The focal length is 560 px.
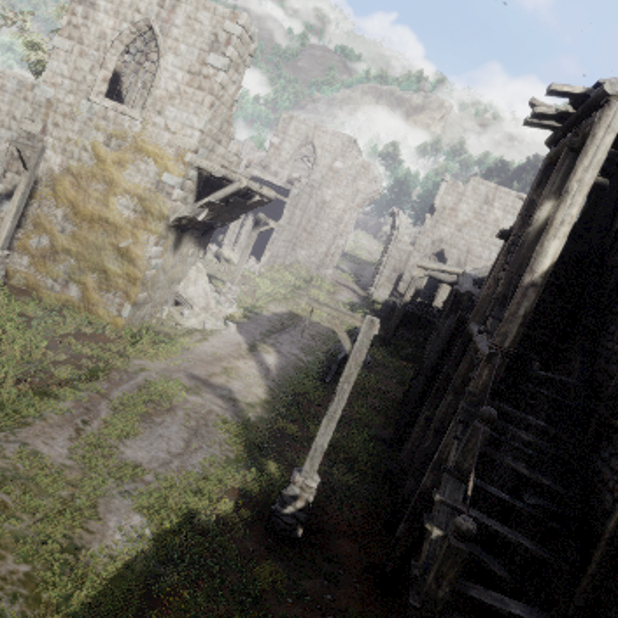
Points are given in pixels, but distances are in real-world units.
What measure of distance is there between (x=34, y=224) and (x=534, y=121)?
53.2 feet

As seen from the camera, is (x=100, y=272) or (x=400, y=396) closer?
(x=100, y=272)

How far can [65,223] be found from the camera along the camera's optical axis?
19.0 m

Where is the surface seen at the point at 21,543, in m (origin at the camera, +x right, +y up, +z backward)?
(-4.35, -3.49, -8.89)

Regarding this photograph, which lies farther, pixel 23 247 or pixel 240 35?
pixel 23 247

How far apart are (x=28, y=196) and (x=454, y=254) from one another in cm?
2957

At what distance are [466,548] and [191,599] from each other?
4.46 meters

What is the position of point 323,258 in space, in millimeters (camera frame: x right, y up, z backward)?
(1044, 4026, -42350)

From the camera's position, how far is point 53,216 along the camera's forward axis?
1901cm

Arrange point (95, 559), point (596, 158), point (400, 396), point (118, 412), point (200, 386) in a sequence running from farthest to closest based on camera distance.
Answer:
1. point (400, 396)
2. point (200, 386)
3. point (118, 412)
4. point (596, 158)
5. point (95, 559)

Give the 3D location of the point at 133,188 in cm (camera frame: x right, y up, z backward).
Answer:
(-591, 413, -1852)

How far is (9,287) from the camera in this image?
62.6 feet

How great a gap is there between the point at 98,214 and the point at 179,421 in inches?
326

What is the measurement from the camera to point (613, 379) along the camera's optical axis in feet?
35.1

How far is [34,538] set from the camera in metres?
9.09

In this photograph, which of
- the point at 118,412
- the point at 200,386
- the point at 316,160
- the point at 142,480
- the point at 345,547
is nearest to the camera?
the point at 142,480

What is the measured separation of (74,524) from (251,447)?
5.80m

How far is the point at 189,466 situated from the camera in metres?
12.8

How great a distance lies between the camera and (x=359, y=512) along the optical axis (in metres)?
14.2

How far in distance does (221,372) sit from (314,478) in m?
7.52

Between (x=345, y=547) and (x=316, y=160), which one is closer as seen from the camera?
(x=345, y=547)

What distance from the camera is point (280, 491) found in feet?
43.2

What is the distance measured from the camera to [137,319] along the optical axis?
20.2m
